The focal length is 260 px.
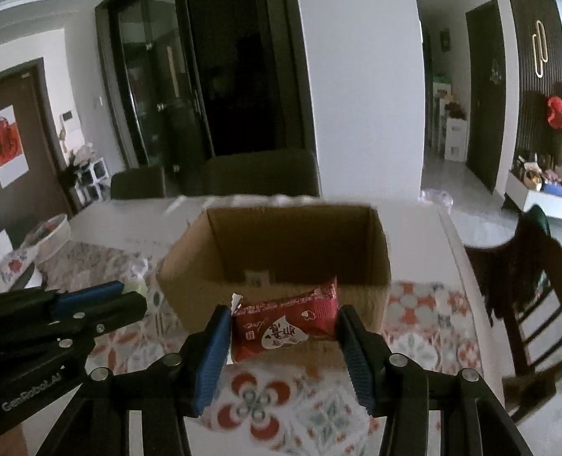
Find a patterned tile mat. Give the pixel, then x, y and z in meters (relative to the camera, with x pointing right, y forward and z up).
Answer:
[264,405], at (-0.020, 0.246, -0.204)

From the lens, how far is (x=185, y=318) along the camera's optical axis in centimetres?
26.9

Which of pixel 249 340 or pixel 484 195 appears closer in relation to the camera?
pixel 249 340

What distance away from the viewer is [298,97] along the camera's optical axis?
4.254 feet

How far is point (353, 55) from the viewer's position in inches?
39.91

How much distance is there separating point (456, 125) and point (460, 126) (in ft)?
0.158

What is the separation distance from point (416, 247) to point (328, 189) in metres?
1.043

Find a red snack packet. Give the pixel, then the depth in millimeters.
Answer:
(286,323), 100 millimeters

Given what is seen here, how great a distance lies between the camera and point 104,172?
6.026 feet

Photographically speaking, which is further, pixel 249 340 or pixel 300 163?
pixel 300 163

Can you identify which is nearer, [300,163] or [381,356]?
[381,356]

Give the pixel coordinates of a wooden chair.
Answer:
[540,284]

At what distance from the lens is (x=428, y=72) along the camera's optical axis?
289.5cm

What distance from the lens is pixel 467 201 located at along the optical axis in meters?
1.926

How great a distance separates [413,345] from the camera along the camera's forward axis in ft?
0.916

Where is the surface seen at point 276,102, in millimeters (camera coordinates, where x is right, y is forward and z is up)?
(-27, 1434, 764)

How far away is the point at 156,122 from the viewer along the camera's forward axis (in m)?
1.651

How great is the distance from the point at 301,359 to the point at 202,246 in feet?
0.634

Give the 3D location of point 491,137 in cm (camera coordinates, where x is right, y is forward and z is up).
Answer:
(218.8, 190.2, 98.6)

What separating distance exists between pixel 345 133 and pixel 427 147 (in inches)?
105.58
